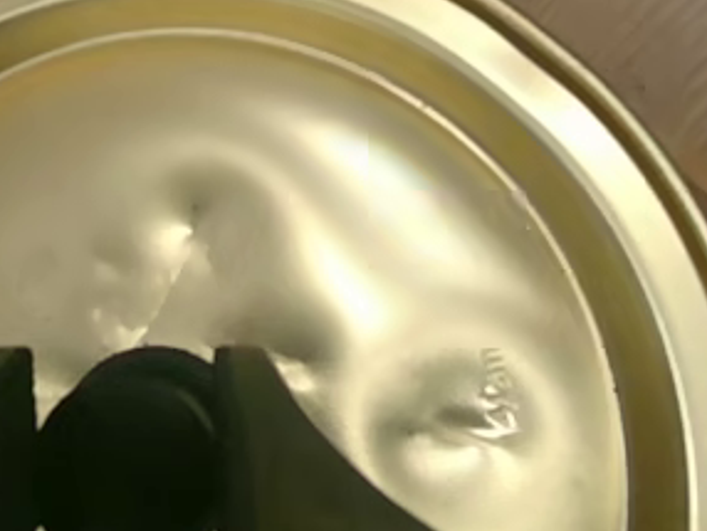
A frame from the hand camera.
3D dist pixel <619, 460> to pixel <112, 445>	7.1 centimeters.
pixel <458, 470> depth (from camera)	14.4 centimeters.
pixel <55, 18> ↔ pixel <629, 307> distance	9.3 centimeters.
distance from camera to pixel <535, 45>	13.9 centimeters.
